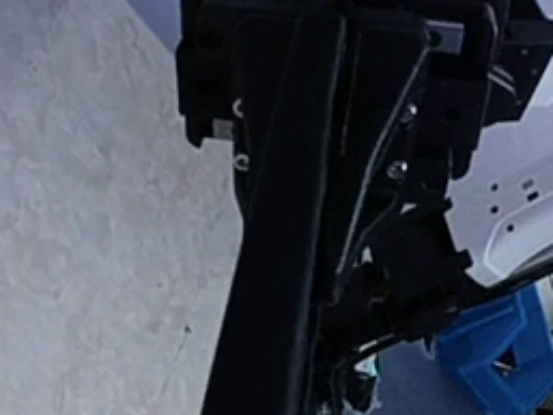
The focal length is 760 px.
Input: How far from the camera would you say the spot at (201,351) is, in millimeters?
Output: 480 millimeters.
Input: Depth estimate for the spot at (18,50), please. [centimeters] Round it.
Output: 44 centimeters.
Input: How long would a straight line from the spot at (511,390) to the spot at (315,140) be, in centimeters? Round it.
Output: 85 centimeters.
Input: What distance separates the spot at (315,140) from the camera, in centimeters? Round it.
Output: 15 centimeters.
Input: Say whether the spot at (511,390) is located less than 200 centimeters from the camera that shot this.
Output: Yes.
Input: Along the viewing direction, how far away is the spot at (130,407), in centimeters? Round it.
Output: 40 centimeters.
